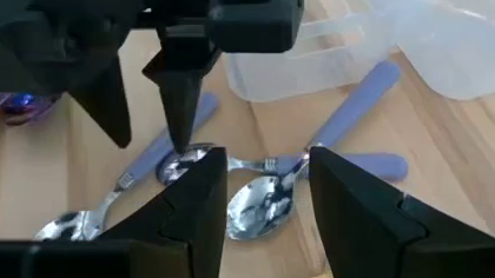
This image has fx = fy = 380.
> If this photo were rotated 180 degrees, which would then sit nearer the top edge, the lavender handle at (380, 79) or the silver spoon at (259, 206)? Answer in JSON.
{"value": "the silver spoon"}
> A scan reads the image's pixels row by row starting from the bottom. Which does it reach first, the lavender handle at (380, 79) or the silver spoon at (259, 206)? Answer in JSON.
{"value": "the silver spoon"}
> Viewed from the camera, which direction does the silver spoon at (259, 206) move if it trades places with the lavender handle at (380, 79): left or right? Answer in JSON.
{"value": "right"}
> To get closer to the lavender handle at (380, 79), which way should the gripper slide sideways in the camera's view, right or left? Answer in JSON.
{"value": "right"}
